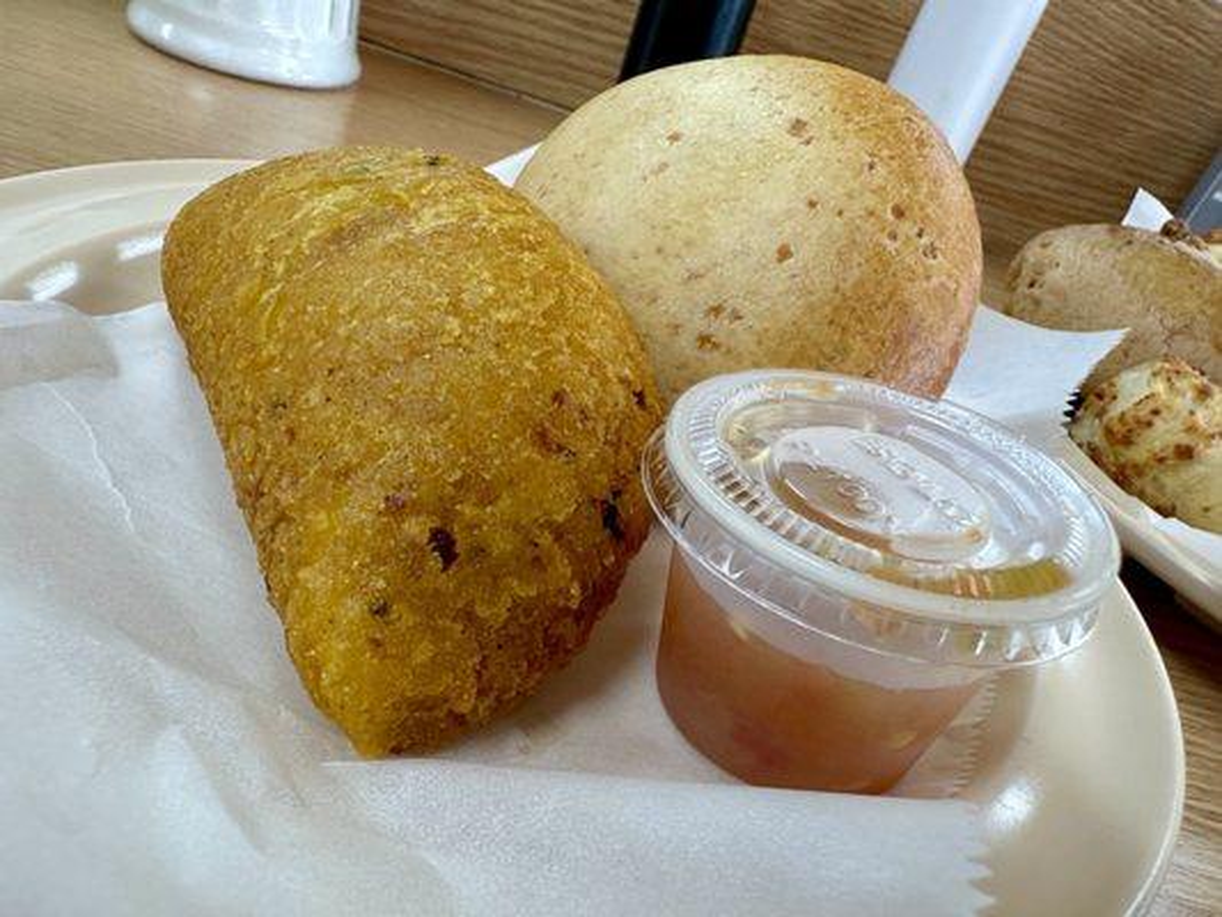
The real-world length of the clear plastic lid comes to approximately 66 mm.
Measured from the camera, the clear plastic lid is 228 mm away.
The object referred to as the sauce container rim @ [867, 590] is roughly 63 mm long.
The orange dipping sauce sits 230 mm from the camera.
